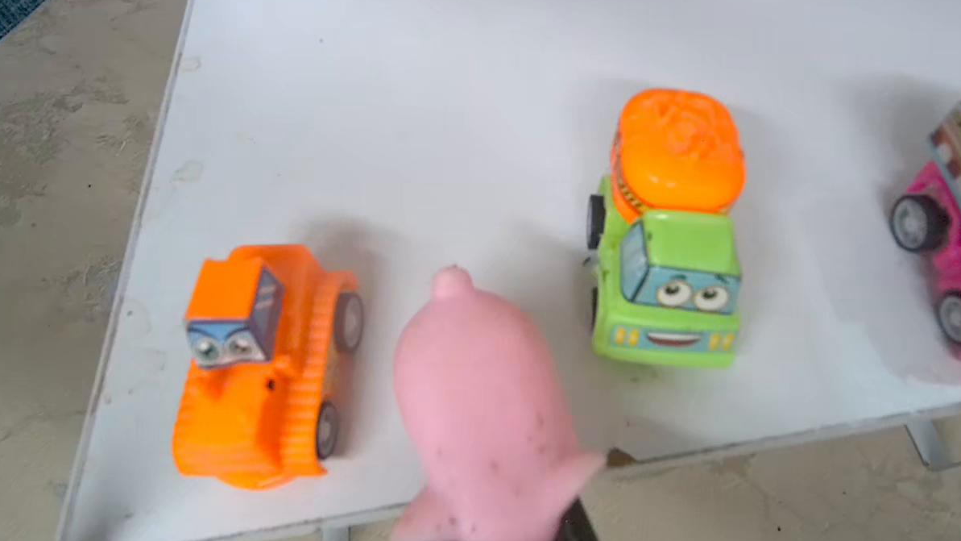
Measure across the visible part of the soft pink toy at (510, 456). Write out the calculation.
True size: about 3.1 cm
Endpoints: (398, 404), (582, 489)
Apparent size = sqrt((582 - 398)^2 + (489 - 404)^2) = 203 px
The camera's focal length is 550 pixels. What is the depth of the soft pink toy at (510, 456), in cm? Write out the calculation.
Depth = focal length * true size / apparent size = 550 * 3.1 / 203 = 8.4 cm
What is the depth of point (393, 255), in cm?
14.1
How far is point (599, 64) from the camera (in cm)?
17.0
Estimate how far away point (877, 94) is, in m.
0.156
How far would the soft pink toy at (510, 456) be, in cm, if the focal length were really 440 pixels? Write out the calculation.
Depth = focal length * true size / apparent size = 440 * 3.1 / 203 = 6.7 cm
